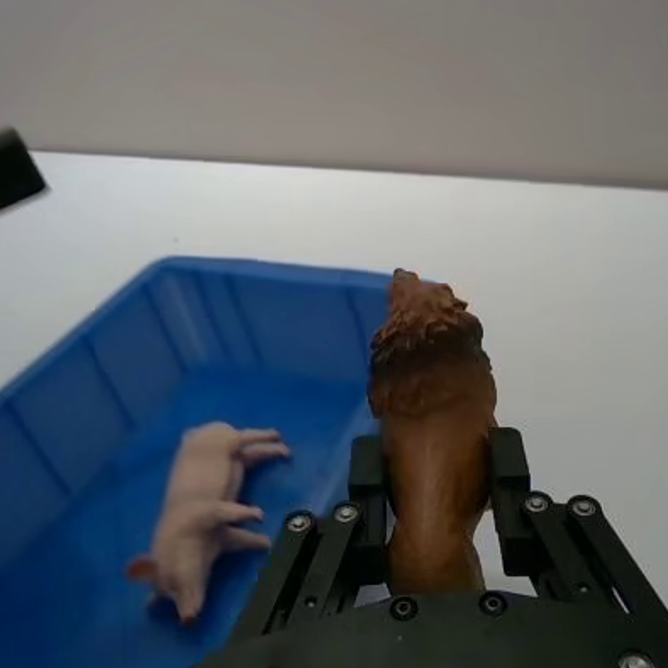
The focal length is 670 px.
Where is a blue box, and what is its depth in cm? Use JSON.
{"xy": [11, 529], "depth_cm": 29.9}
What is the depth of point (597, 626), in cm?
10.8
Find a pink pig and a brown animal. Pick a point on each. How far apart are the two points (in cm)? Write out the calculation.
Pink pig: at (195, 529), depth ≈ 27.1 cm
Brown animal: at (429, 389), depth ≈ 16.6 cm
Difference in the image plane ≈ 11.9 cm
Depth difference = 27.1 - 16.6 = 10.5 cm
Total distance = √(difference in the image plane² + depth difference²) = √(11.9² + 10.5²) = 15.9 cm
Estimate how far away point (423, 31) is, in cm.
52.0
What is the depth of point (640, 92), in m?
0.48
